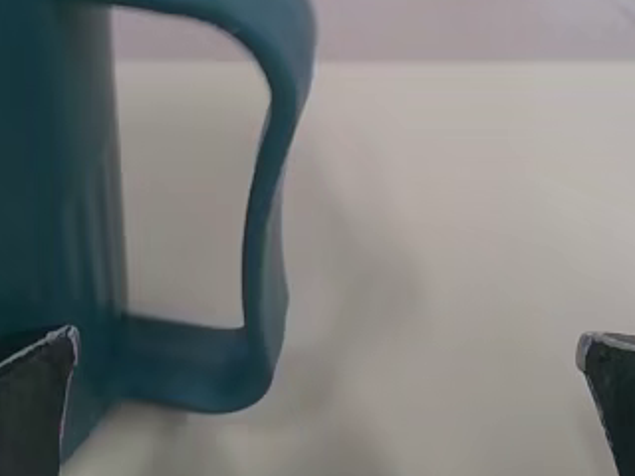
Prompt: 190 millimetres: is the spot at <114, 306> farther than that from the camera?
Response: no

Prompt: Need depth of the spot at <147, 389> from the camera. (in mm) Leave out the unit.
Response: 129

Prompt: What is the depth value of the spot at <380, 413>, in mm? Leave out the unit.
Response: 142

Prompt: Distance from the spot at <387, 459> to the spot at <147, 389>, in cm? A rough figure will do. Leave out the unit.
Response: 4

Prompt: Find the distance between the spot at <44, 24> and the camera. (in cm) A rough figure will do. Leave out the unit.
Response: 8

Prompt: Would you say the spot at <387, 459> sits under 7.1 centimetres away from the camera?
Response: no

